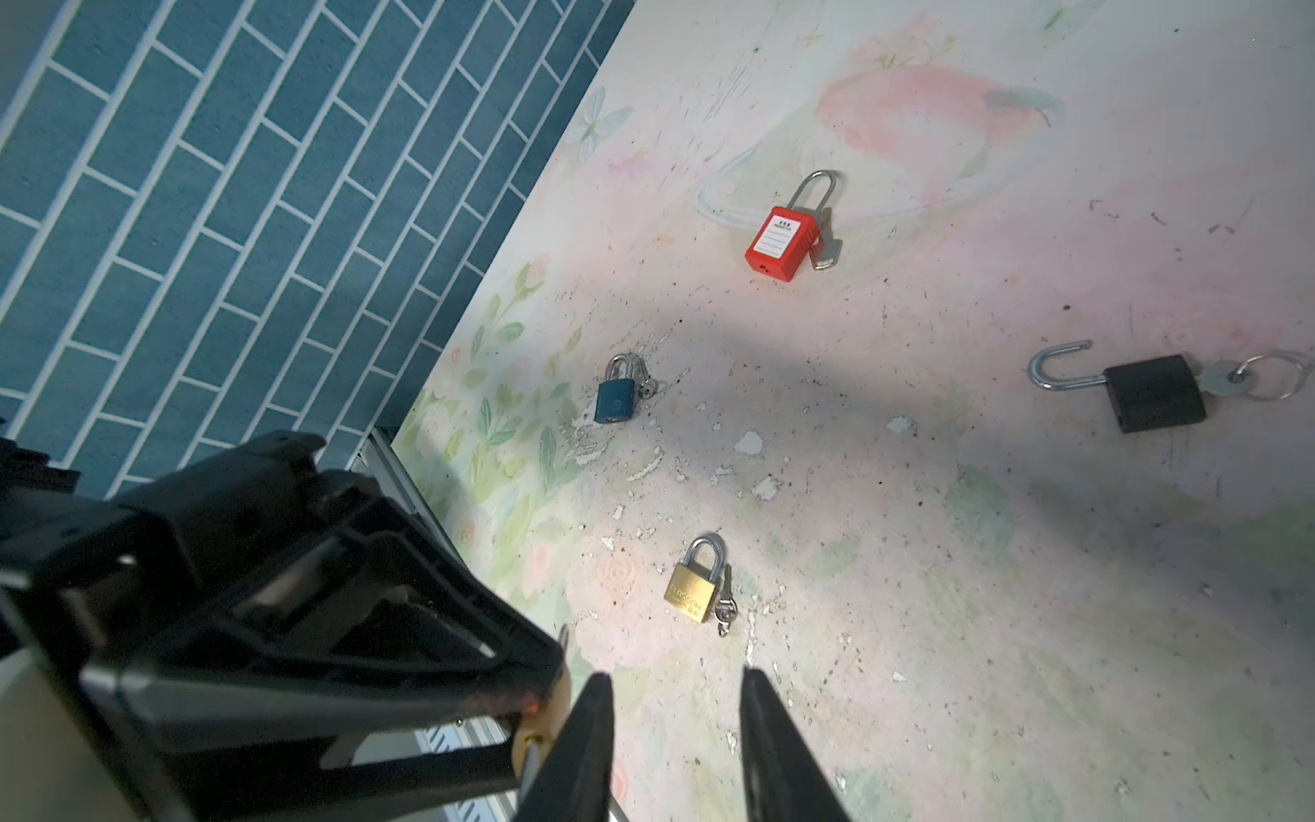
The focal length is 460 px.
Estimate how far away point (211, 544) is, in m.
0.110
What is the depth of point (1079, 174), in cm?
28.0
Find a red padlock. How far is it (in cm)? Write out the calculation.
Location: (787, 238)
Edge pixels: (773, 207), (821, 237)
Size in pixels = √((821 - 773)² + (237 - 207)²) = 57 px
True size ≈ 4.5 cm
Distance = focal length · true size / size in pixels = 460 · 4.5 / 57 = 36.3 cm
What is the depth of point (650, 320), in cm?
44.1
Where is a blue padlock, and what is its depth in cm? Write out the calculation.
Location: (627, 381)
Edge pixels: (594, 418), (644, 363)
Size in pixels = √((644 - 594)² + (418 - 363)²) = 74 px
True size ≈ 6.6 cm
Distance = focal length · true size / size in pixels = 460 · 6.6 / 74 = 41.0 cm
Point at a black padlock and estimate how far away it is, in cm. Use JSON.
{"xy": [1153, 389], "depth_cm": 22.4}
